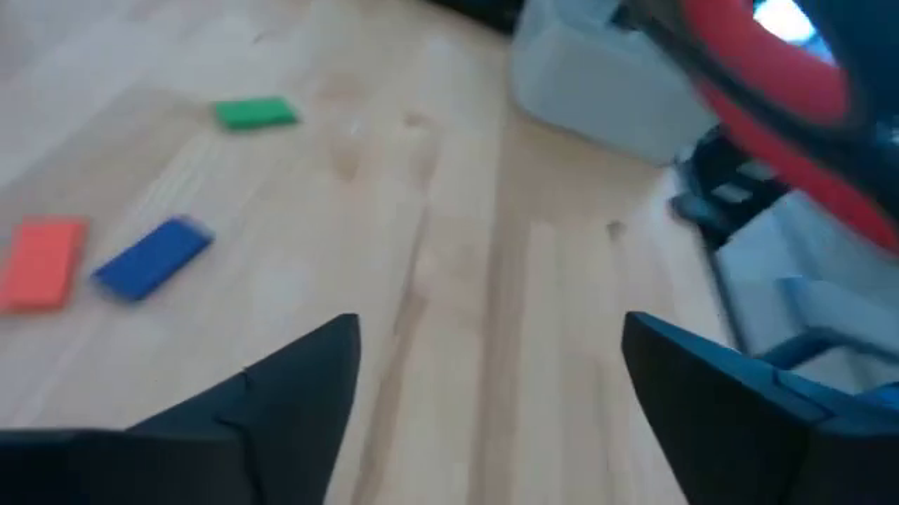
A tray lid slides in from the camera's right side. Which is hidden first: the green eraser near x=245, y=114 or the red eraser near x=48, y=239?

the green eraser

If you numbered the red eraser near x=48, y=239 and the green eraser near x=245, y=114 from left to right, which would get number 1: the red eraser near x=48, y=239 or the green eraser near x=245, y=114?

the red eraser

Would `dist(the red eraser near x=48, y=239) < dist(the green eraser near x=245, y=114)` evaluate to true, with dist measured from the camera?

yes

